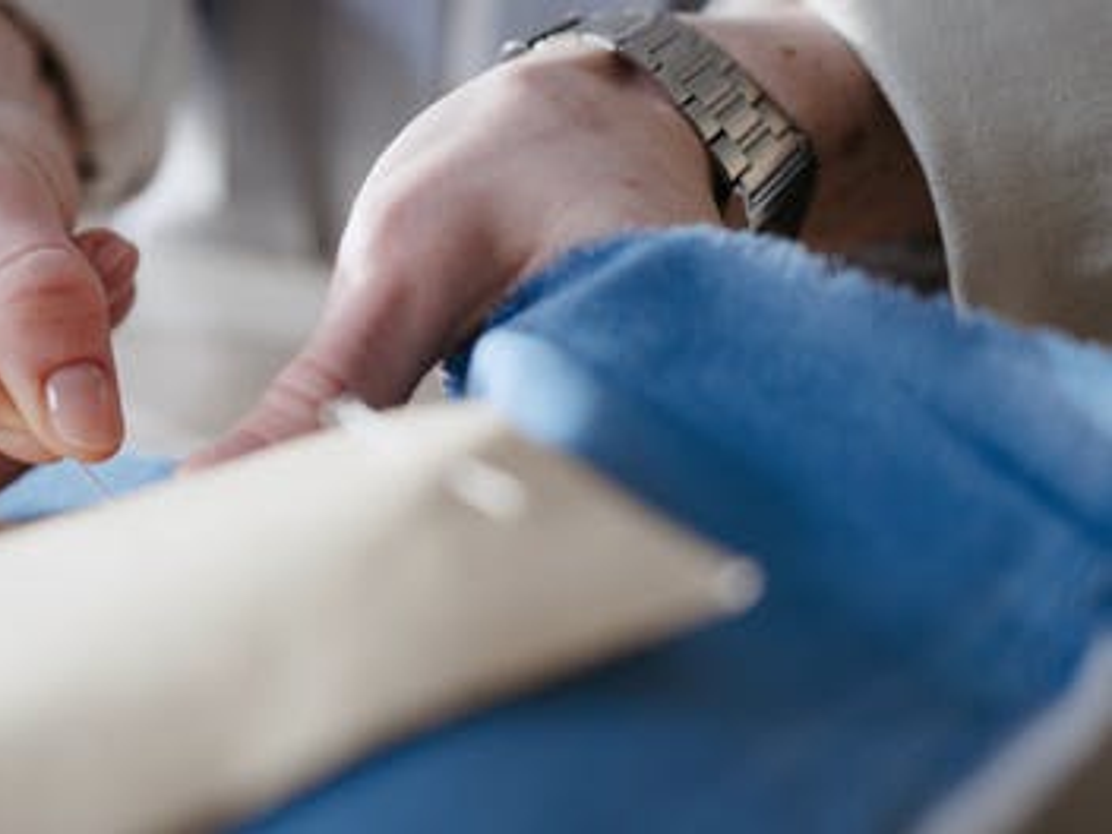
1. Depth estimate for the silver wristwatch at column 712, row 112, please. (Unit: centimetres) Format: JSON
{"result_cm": 52.2}
